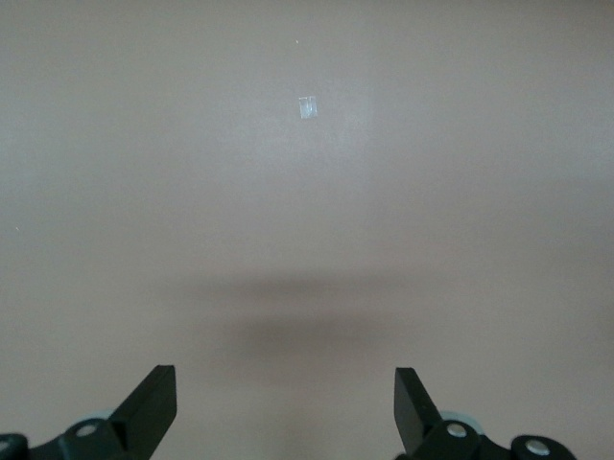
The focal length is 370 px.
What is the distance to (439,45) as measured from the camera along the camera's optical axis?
1.712 ft

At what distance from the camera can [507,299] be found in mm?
581

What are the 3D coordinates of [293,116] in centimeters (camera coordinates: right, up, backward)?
(-2.4, 17.0, -53.6)

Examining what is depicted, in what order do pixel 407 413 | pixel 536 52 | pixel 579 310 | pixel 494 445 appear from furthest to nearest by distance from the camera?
pixel 579 310 → pixel 536 52 → pixel 407 413 → pixel 494 445

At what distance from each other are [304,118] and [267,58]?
0.097m

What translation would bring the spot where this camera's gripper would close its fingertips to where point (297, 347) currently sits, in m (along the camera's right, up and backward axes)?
(-0.009, -0.118, -0.426)

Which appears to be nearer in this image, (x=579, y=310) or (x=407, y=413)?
(x=407, y=413)

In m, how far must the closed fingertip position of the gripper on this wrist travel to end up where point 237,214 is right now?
0.416

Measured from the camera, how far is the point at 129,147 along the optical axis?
54.1 centimetres

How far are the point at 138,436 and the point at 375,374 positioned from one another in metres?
0.531

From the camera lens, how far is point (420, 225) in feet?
1.843

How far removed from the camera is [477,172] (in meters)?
0.550

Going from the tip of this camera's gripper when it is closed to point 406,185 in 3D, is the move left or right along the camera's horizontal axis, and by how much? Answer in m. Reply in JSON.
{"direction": "right", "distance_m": 0.153}

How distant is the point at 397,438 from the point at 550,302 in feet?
1.088

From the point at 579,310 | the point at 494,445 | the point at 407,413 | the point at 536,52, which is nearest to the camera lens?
the point at 494,445

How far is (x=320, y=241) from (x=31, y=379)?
520 mm

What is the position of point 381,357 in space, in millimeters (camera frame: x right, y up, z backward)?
(114, -198, -594)

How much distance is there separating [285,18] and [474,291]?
49.2cm

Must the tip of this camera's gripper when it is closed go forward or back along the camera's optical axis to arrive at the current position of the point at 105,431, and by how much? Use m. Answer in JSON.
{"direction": "back", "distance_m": 0.061}

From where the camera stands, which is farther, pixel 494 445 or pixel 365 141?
pixel 365 141

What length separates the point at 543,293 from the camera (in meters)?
0.580

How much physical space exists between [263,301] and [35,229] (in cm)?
36.2

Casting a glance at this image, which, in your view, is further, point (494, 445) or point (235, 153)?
point (235, 153)

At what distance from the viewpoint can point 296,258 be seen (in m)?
0.568

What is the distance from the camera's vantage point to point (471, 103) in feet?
1.754

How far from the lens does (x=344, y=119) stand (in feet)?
1.762

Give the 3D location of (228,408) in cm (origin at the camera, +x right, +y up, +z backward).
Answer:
(-13.3, -28.7, -60.7)
